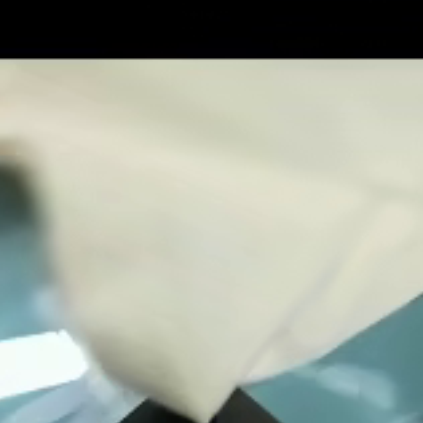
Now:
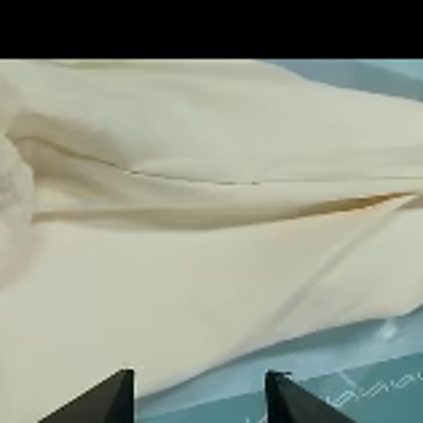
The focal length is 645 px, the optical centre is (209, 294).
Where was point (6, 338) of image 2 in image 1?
out of view
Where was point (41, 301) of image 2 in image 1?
out of view
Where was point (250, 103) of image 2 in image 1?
out of view
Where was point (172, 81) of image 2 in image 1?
out of view
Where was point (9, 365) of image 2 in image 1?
out of view
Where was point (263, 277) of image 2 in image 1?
out of view
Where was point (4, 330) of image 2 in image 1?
out of view
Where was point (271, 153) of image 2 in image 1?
out of view
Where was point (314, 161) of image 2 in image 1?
out of view
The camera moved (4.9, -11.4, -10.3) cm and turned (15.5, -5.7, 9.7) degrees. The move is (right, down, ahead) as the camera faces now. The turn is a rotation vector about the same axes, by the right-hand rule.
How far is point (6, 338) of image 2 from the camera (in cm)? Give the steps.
Match in image 1: out of view, so can't triangulate
Depth by eye ≈ 25.5 cm
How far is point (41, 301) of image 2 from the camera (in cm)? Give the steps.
Match in image 1: out of view, so can't triangulate
Depth by eye ≈ 26.3 cm
